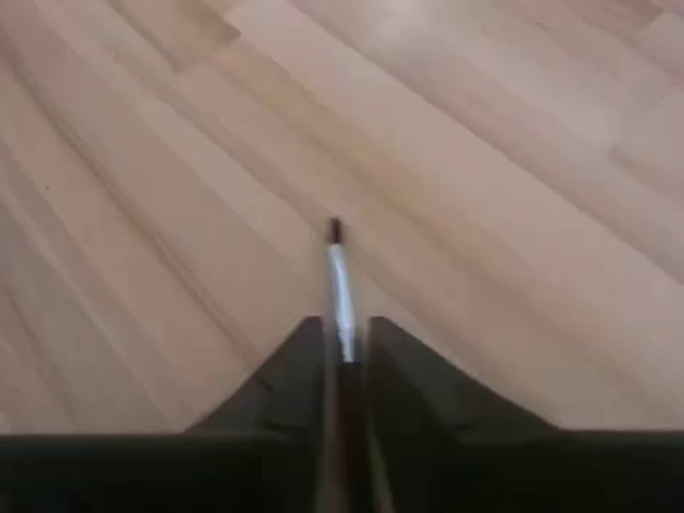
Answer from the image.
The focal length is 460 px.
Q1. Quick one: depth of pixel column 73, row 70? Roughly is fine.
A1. about 9 centimeters

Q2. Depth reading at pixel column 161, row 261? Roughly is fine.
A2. about 8 centimeters

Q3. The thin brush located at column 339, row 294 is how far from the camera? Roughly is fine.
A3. about 8 centimeters

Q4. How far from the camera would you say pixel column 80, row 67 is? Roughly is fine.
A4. about 9 centimeters

